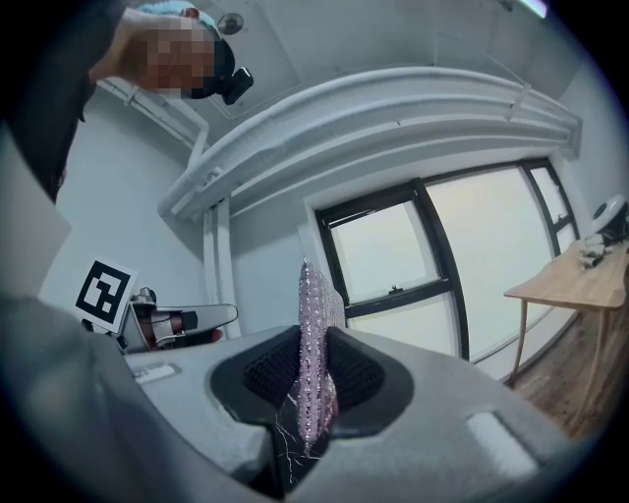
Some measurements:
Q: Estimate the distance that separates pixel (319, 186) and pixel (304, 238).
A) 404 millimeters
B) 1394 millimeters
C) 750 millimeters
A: A) 404 millimeters
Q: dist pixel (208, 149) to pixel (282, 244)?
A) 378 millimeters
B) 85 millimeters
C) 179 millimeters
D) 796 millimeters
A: D) 796 millimeters
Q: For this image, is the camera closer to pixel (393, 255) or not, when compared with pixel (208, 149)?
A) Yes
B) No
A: B) No
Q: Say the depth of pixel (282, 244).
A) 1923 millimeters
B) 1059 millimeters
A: B) 1059 millimeters
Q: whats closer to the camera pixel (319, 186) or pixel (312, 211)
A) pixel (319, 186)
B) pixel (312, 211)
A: A) pixel (319, 186)
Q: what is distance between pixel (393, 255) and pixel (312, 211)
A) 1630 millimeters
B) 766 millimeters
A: B) 766 millimeters
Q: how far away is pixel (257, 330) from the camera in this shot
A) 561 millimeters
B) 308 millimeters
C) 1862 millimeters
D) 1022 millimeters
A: D) 1022 millimeters
